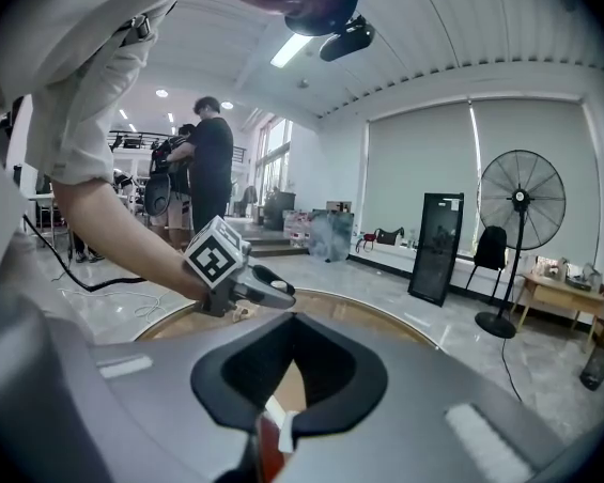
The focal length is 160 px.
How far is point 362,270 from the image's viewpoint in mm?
2207

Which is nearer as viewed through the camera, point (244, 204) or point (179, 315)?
point (179, 315)

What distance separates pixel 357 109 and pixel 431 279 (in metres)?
2.844

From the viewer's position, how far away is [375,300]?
4.477 feet

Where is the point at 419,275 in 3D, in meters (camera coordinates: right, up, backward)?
(1.192, -0.346, -1.430)

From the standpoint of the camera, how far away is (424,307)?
124.0 centimetres

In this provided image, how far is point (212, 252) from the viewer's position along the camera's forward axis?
20.0 cm

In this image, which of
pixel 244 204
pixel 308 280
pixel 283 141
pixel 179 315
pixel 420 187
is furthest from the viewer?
pixel 244 204

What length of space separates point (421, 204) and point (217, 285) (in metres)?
2.575

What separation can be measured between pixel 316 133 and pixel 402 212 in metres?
2.558

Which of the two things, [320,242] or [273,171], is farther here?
[273,171]

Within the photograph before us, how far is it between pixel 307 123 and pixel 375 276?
323.4 centimetres

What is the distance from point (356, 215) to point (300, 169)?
1.983m

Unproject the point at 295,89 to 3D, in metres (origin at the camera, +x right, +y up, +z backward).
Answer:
(-0.087, 2.676, -2.184)

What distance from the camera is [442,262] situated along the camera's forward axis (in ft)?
4.115

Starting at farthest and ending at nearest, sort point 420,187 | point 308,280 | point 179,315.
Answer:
point 420,187
point 308,280
point 179,315

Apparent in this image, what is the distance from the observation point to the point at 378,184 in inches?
95.88

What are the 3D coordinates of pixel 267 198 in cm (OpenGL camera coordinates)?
(-81.9, 104.2, -373.8)

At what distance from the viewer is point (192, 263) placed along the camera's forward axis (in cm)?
19.9

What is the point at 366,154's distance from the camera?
2510mm

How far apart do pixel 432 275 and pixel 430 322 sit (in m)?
0.508

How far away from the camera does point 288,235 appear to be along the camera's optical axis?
305.5 cm

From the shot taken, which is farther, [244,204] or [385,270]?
[244,204]
